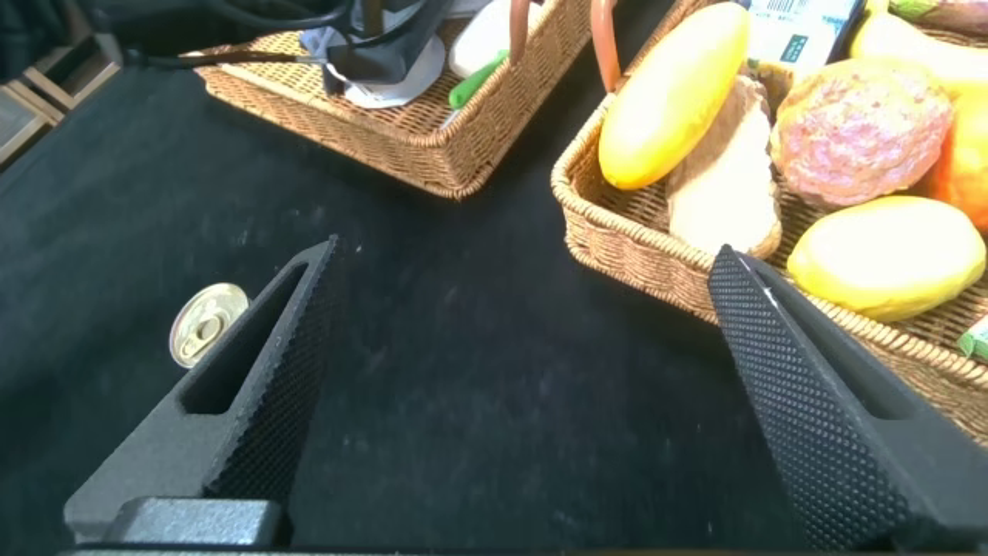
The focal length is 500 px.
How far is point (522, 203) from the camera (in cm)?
38.1
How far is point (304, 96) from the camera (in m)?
0.413
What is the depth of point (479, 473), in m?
0.297
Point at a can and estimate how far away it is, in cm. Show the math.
Location: (207, 322)
Opposite edges: (170, 354), (236, 284)
Apparent size = sqrt((236 - 170)^2 + (354 - 284)^2) = 96 px
Physical size: about 6.6 cm
Distance = focal length * physical size / apparent size = 500 * 6.6 / 96 = 34.4 cm
